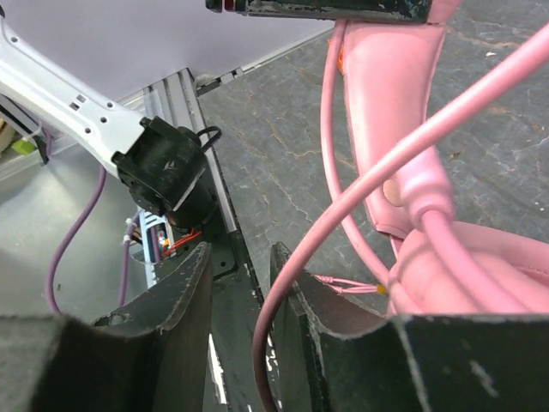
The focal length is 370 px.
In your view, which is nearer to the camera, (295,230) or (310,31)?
(295,230)

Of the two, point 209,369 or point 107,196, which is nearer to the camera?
point 209,369

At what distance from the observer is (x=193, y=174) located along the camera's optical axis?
38.3 centimetres

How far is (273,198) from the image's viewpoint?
46.9 centimetres

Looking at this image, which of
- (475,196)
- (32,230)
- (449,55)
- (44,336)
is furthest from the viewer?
(32,230)

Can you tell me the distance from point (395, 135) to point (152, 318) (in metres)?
0.121

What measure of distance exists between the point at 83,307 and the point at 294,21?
1.865 ft

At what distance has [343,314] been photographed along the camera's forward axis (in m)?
0.079

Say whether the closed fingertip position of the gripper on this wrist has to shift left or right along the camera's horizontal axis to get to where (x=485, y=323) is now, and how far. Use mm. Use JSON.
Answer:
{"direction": "right", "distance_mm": 33}

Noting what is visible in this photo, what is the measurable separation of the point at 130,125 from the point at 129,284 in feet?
0.684

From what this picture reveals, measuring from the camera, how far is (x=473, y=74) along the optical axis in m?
0.488

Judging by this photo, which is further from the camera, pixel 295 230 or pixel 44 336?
pixel 295 230

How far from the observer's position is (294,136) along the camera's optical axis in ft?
1.679

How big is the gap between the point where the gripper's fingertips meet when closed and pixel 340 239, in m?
0.284

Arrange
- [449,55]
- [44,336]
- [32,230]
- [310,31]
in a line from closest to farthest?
[44,336], [449,55], [32,230], [310,31]

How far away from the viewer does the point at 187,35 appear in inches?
24.15

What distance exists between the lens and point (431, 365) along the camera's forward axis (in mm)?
33

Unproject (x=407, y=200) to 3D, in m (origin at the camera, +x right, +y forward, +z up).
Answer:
(0.040, 0.117, 0.002)

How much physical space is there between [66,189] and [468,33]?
0.641 meters

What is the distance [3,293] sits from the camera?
1.640ft

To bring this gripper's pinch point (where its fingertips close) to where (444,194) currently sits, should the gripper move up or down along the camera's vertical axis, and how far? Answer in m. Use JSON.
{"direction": "up", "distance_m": 0.021}

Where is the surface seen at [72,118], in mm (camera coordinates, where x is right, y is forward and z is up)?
(-195, 342, 85)

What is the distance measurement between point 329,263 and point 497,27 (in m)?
0.397

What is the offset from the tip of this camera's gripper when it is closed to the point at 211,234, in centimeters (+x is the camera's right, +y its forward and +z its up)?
(-6.5, 30.6, -1.8)

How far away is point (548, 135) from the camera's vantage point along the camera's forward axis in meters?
0.420

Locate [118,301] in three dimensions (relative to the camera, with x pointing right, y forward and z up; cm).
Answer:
(-19.4, 44.5, -11.9)
